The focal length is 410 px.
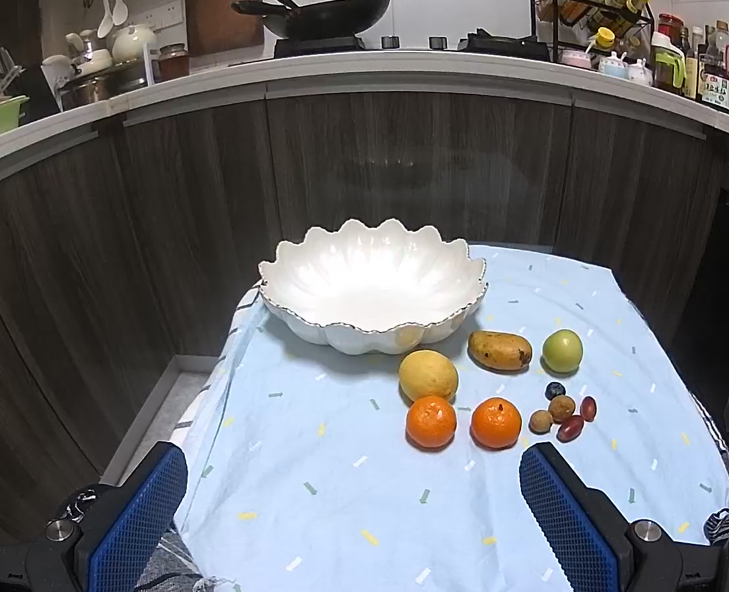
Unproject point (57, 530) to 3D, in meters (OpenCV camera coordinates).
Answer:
(-0.065, 0.048, 0.056)

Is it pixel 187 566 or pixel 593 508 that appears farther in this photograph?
pixel 187 566

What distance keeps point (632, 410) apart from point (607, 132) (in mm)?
575

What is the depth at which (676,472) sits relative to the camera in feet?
0.906

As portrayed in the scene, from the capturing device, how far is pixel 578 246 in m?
0.795

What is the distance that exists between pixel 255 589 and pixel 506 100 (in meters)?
0.796

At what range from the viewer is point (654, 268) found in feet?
2.588

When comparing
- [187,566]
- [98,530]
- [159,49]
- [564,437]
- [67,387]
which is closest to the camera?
[98,530]

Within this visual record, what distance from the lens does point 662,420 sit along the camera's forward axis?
1.089 feet

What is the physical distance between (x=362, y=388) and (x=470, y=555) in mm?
206

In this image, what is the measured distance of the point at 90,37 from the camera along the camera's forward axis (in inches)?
36.32

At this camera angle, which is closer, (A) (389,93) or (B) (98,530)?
(B) (98,530)

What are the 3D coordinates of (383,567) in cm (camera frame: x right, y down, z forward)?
(1.5, 19.3, 24.3)

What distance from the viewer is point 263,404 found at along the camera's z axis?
389 millimetres

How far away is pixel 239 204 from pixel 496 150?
53.3cm

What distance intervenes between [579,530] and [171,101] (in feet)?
2.943

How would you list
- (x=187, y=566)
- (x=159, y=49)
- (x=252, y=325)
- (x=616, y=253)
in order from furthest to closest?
(x=159, y=49) → (x=616, y=253) → (x=252, y=325) → (x=187, y=566)

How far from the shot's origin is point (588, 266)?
605 mm

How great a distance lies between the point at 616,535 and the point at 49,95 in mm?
1535

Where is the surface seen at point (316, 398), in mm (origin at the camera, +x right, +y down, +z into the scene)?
(-48, 103, 398)

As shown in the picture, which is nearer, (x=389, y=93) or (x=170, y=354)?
(x=389, y=93)

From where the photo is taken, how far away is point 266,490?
0.303 m

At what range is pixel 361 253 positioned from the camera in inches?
23.95
